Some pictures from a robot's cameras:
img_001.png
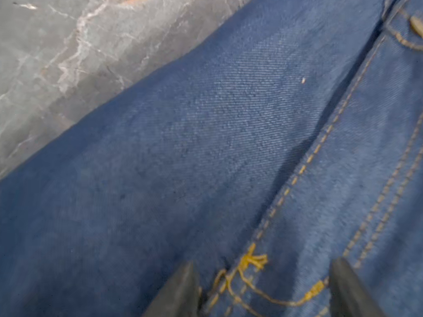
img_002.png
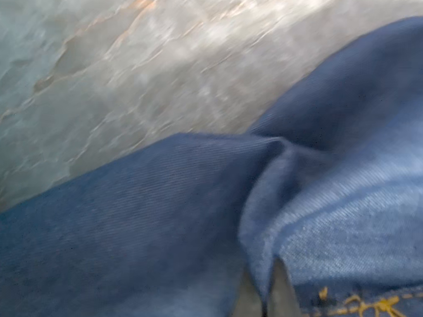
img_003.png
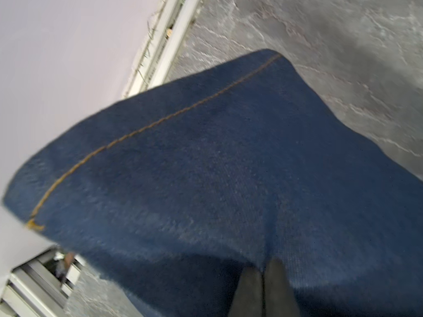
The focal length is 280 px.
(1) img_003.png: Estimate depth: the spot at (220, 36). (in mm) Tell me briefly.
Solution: The distance between the lens and the spot at (220, 36) is 222mm.
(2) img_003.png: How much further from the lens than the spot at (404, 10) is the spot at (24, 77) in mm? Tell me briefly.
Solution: Behind the spot at (404, 10), at a greater camera distance, sits the spot at (24, 77), by 78mm.
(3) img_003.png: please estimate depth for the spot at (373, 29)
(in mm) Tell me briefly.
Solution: The distance between the lens and the spot at (373, 29) is 172mm.
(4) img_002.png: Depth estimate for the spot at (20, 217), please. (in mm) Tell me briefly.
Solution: In camera coordinates, the spot at (20, 217) has a depth of 160mm.
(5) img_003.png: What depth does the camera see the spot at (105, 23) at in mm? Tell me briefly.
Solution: Along the camera's viewing axis, the spot at (105, 23) is 259mm out.
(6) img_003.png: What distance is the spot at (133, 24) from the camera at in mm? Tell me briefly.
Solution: The spot at (133, 24) sits 284mm from the camera.
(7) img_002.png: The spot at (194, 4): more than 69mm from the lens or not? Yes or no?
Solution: Yes.
